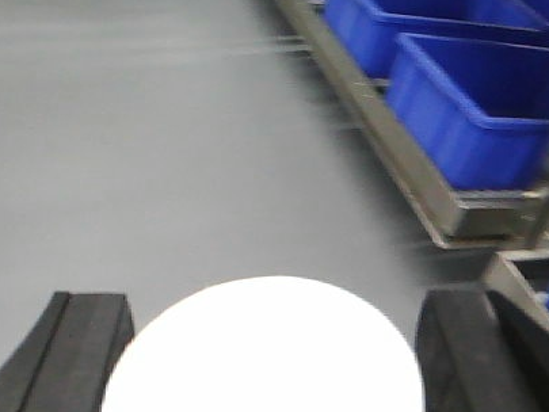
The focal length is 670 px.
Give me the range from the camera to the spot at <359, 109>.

1.56 metres.

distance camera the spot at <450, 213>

1.26 metres.

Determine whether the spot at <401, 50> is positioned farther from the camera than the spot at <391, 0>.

No.

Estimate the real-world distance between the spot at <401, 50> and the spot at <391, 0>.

0.48 metres.

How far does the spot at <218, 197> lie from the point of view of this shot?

1.72 metres.

